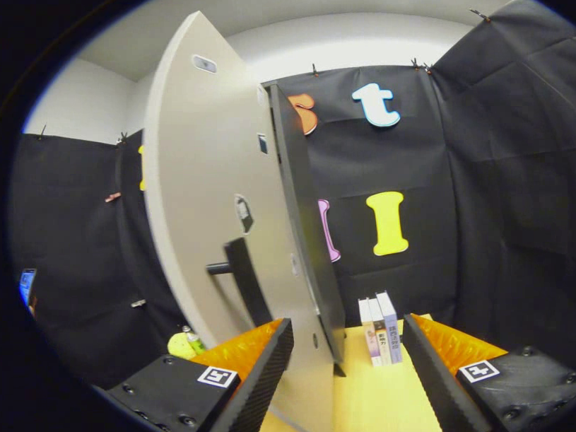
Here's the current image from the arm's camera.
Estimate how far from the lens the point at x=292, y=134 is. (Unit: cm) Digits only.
56.0

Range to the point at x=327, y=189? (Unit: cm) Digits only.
99.0

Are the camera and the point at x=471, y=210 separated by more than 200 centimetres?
Nope.

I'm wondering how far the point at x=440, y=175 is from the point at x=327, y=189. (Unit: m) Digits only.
0.542

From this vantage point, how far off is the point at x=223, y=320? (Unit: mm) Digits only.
167

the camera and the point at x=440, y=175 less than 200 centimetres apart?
Yep.

